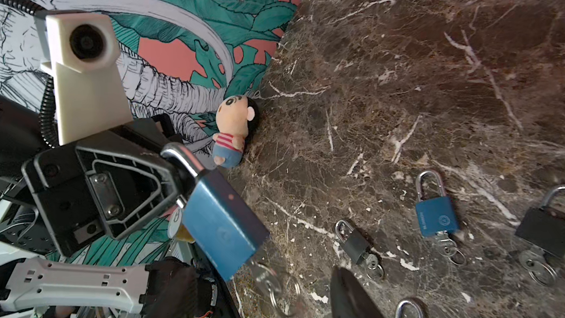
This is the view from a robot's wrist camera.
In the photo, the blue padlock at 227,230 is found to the left of the gripper.
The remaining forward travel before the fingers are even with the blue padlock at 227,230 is 0.028 metres.
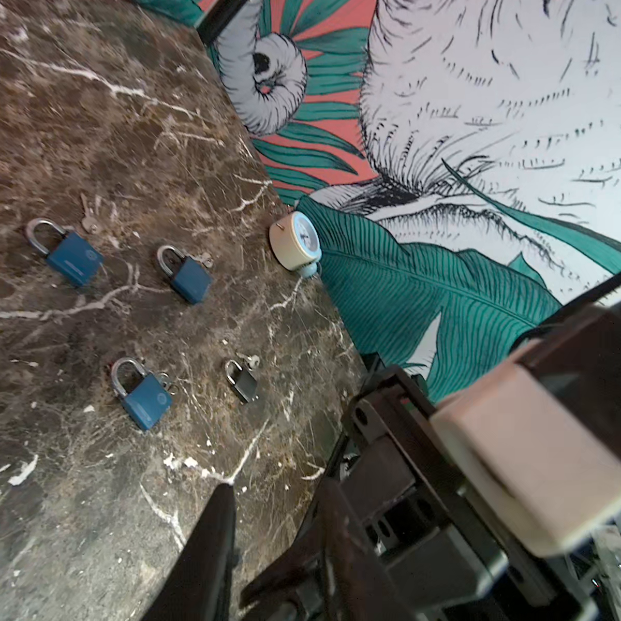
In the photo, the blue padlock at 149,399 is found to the left of the gripper.
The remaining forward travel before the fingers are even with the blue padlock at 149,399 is 0.189 metres.
